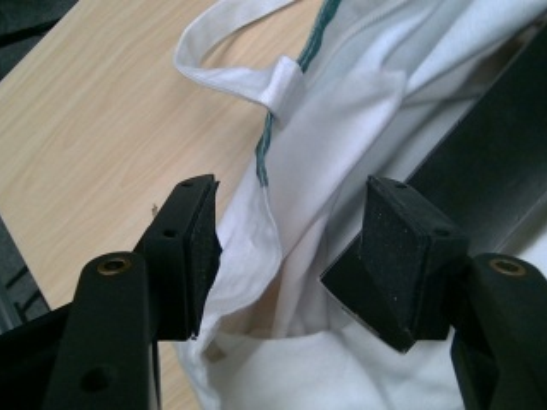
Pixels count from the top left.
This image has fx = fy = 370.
Camera-wise, pixel x=0, y=371 or pixel x=488, y=19, which is closer?
pixel x=0, y=371
camera to pixel x=539, y=40 distance pls
(Unit: centimetres) Digits only.
17.1
Work out how far pixel x=458, y=158 is from the camera's viewpoint. (Unit: centimetres) Digits only.
16.9
Range to pixel x=117, y=144 in centimetres? Digits only.
29.3
Distance of pixel x=35, y=357 from the lens in centimetres? Digits only.
6.5
Estimate how far pixel x=35, y=357 lies from pixel x=539, y=40 in the physical scene. (Unit: centimetres) Digits only.
22.1
